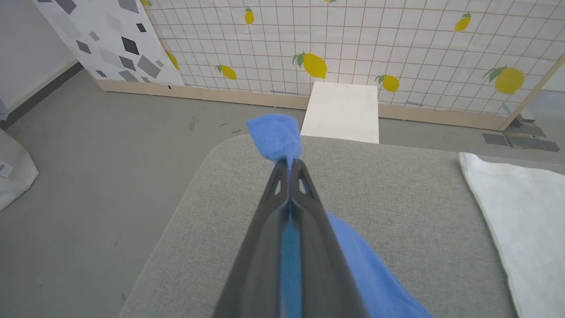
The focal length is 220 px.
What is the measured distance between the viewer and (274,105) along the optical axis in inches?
36.15

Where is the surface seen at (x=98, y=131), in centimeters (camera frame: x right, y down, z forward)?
(-82.9, -8.9, 94.9)

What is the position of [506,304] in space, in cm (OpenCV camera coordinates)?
(19.8, 13.5, 17.5)

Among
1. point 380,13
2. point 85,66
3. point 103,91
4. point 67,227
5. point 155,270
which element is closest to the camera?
point 155,270

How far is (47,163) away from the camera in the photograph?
85.8 cm

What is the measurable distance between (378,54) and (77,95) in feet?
4.979

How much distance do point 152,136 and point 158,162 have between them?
0.152m

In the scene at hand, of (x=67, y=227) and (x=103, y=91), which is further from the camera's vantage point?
(x=103, y=91)

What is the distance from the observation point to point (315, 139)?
33.9 centimetres

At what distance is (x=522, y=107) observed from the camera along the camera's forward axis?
26.10 inches

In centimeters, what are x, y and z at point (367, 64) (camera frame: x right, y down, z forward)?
(27.2, -28.0, 68.6)

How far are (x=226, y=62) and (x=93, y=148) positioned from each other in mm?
677

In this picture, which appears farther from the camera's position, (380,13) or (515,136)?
(515,136)

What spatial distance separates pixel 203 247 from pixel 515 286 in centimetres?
31.2

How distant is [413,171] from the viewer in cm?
27.7

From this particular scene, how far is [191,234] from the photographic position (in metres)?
0.261

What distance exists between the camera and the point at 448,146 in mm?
734

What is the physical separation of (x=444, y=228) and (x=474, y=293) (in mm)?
62

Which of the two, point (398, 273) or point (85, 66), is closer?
point (398, 273)

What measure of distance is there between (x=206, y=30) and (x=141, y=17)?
0.239m

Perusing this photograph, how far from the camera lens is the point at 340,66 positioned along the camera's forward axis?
2.333ft

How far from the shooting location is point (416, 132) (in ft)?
2.589

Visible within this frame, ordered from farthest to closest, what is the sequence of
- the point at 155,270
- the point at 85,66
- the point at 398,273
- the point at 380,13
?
the point at 85,66, the point at 380,13, the point at 155,270, the point at 398,273
